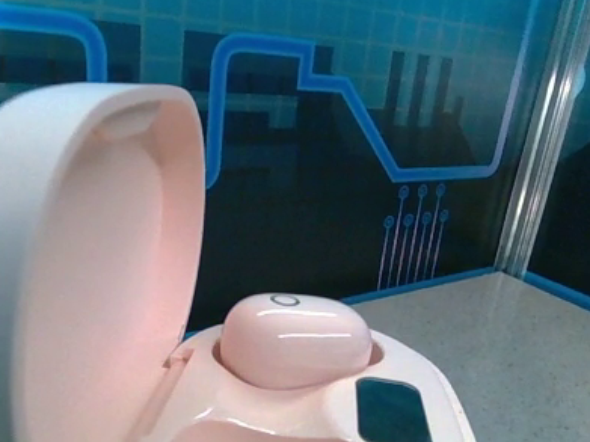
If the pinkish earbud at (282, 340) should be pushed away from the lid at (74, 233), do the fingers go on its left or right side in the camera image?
left
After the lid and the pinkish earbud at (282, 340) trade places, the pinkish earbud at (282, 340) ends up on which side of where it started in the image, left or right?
left
